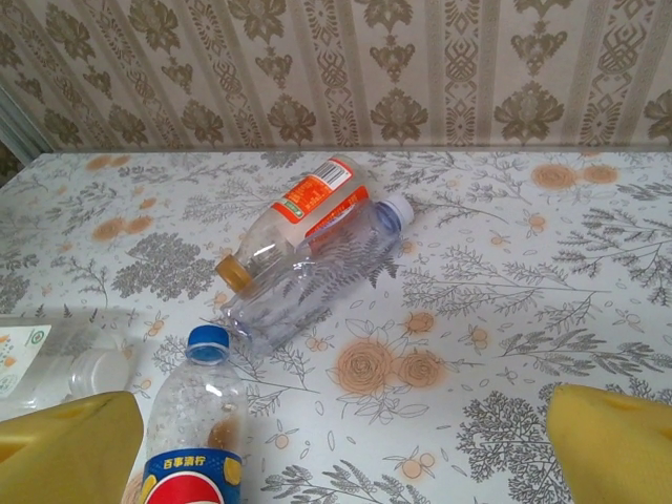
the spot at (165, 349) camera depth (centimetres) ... 35.6
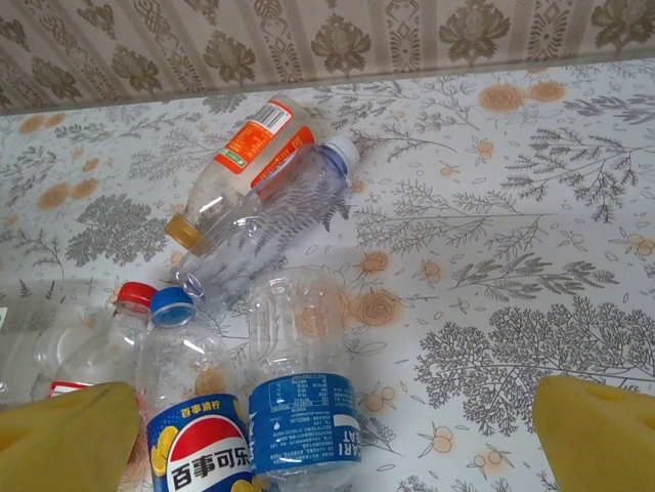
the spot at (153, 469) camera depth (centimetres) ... 22.2
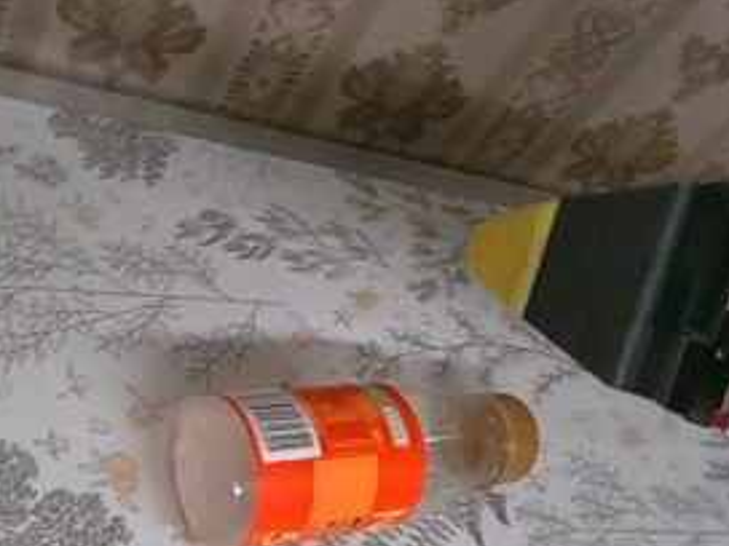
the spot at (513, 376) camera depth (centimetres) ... 51.3
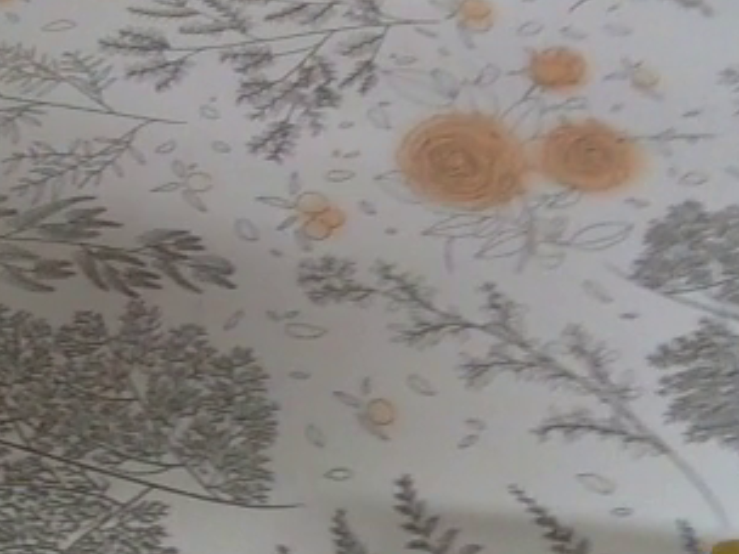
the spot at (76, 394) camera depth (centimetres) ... 25.9
